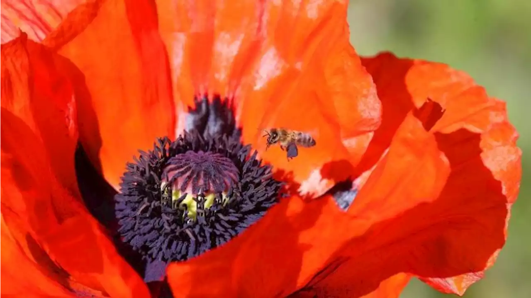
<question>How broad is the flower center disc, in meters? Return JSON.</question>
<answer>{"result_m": 0.038}</answer>
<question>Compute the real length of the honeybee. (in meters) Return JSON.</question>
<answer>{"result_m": 0.013}</answer>
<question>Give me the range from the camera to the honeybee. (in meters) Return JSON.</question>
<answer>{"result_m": 0.262}</answer>
